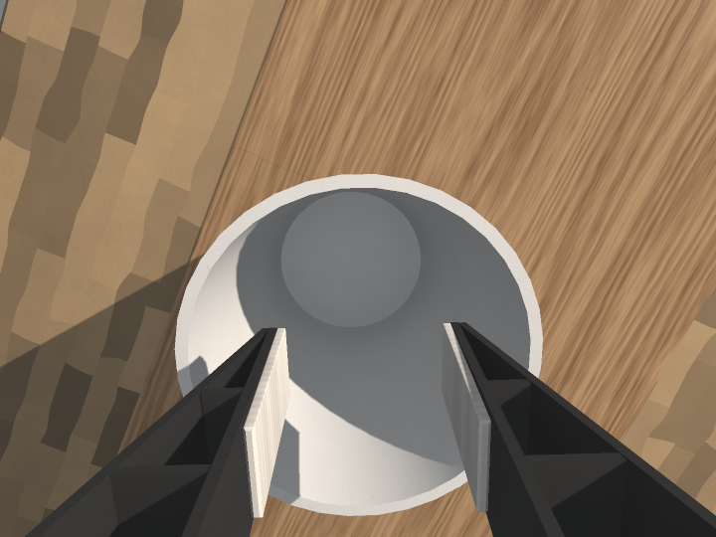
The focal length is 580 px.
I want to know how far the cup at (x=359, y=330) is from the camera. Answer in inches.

9.2 inches

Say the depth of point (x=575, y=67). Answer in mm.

217 millimetres

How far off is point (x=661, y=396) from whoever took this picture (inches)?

10.1 inches

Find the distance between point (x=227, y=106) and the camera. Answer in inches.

8.6 inches

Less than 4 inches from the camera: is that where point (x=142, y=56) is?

no

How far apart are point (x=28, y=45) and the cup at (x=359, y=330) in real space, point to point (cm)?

16.2 centimetres

